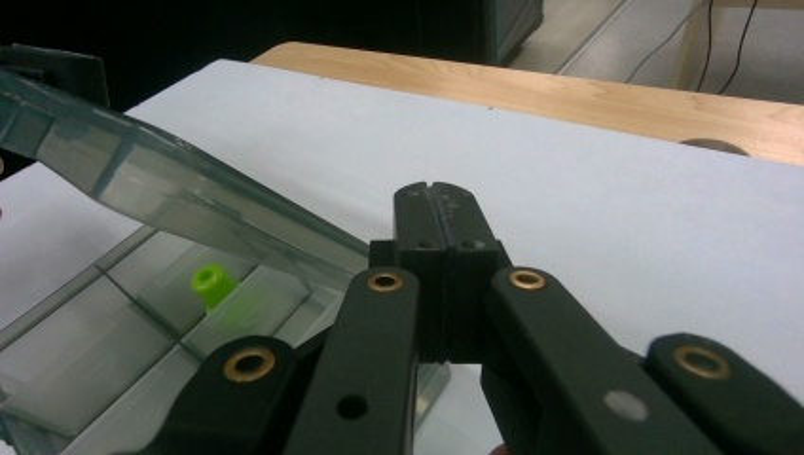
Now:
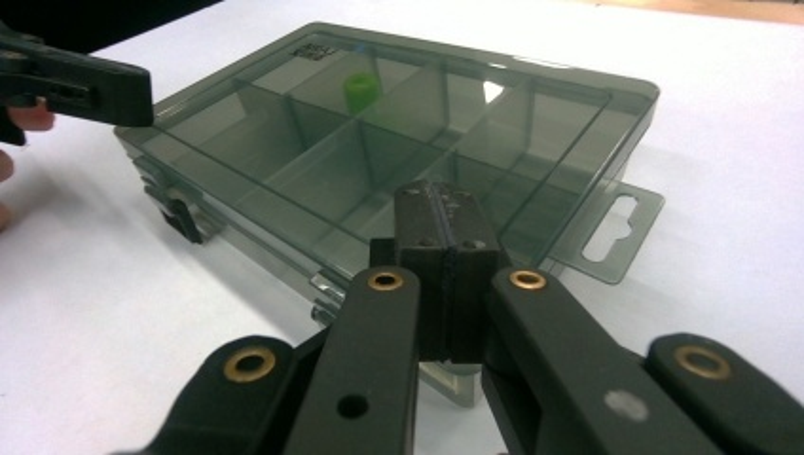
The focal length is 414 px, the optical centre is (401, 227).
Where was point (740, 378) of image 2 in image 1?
on the gripper
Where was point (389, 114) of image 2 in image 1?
[225, 323]
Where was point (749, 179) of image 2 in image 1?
hidden
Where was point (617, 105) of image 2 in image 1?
hidden
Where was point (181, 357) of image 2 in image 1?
out of view
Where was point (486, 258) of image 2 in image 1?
on the gripper
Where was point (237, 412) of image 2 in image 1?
on the gripper
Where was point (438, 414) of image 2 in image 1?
out of view
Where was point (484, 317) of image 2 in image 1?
on the gripper
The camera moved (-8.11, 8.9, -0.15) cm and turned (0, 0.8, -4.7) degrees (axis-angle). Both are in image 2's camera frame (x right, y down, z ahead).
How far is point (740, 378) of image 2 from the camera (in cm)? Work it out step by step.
In image 1: it moves with the camera, so can't triangulate
Estimated depth ≈ 5.2 cm
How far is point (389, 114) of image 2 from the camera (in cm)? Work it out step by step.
In image 1: (225, 323)
Lens distortion: small
Corrected for the turn = (225, 323) rotated by (0, -0.8, 4.7) degrees = (211, 309)
Shift in y = 309 − 114 = 195 px
Pixels from centre = 309 − 227 = 82 px
Depth = (focal length × move down − pixels from centre × move ahead) ÷ shift = (414 × 8.9 − 82 × (-0.15)) ÷ 195 = (3684.6 − (-12.3)) ÷ 195 = 3696.9 ÷ 195 = 19.0 cm
